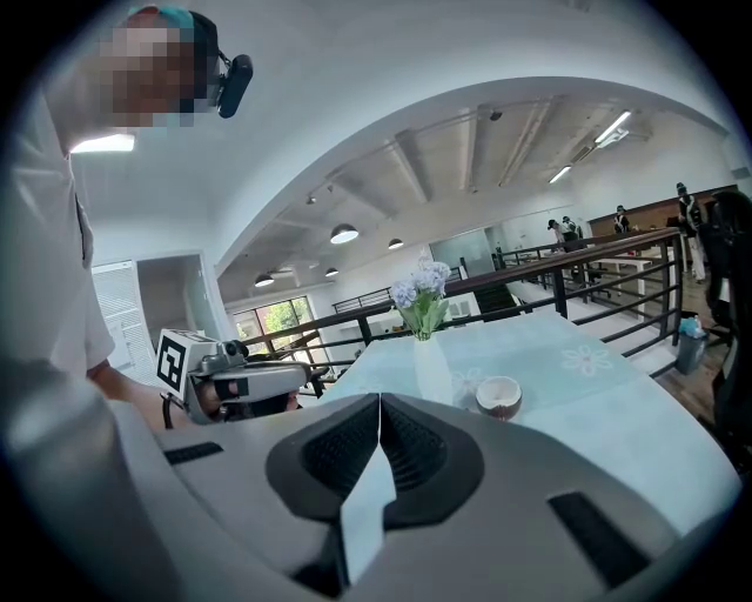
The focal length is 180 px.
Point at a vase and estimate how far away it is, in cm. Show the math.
Position in the image: (431, 368)
Edge pixels: (416, 374), (448, 369)
Apparent span = sqrt((448 - 416)^2 + (374 - 369)^2) = 32 px
True span ≈ 6.7 cm
Depth = focal length * true span / apparent span = 180 * 6.7 / 32 = 37.7 cm
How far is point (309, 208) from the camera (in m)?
3.75
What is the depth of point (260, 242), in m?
4.14
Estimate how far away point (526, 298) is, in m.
3.66
